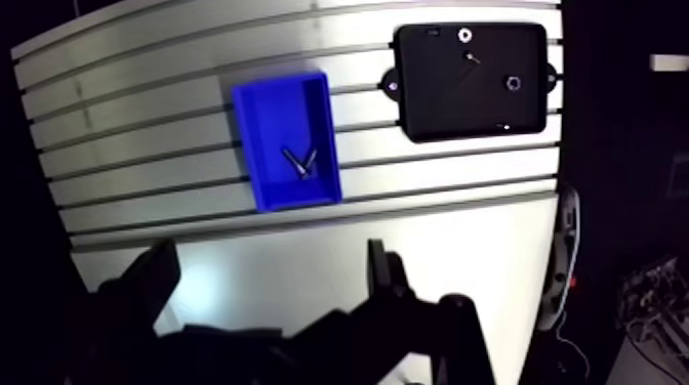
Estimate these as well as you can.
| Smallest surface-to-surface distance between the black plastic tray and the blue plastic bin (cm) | 9 cm |
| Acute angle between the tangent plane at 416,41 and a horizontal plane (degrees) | 2° |
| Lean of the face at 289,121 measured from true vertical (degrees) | 87° |
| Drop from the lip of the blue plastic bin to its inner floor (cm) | 7 cm |
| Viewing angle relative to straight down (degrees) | 22° |
